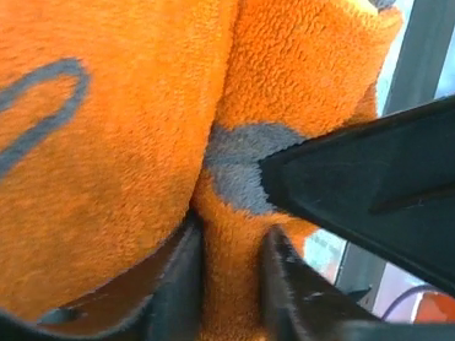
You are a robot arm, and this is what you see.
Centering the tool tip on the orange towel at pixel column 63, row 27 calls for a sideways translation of 2.9 centimetres to the left.
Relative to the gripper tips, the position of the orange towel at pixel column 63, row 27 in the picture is higher.
